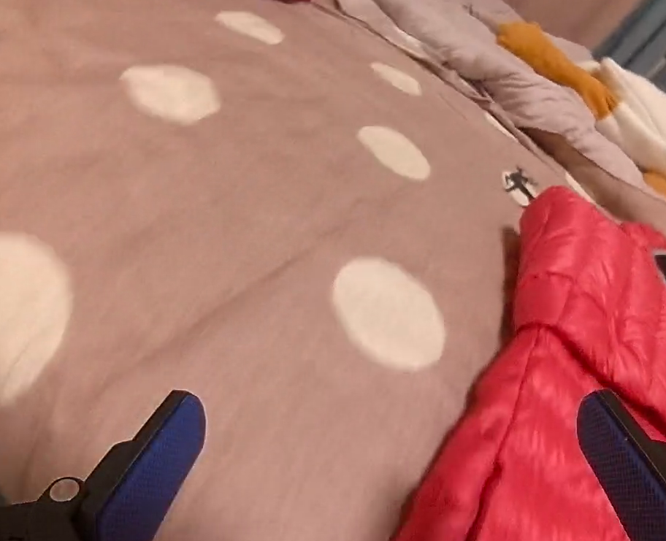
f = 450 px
Query: How far would I have to move to get from point column 561, row 493 to point column 569, row 215 in a straight line? Measure in cm. Format: JSON
Result: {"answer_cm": 20.9}
Query: From where the camera stands, is point column 569, row 215 or point column 145, row 528 closer? Format: JSON
Result: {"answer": "point column 145, row 528"}
Query: Estimate depth: point column 561, row 493. Measure in cm. Format: JSON
Result: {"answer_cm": 15.6}
